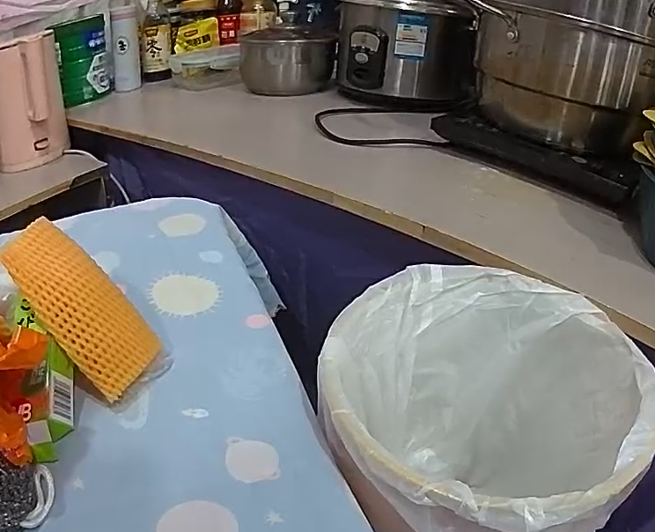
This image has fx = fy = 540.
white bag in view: yes
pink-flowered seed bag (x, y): pink-flowered seed bag not visible
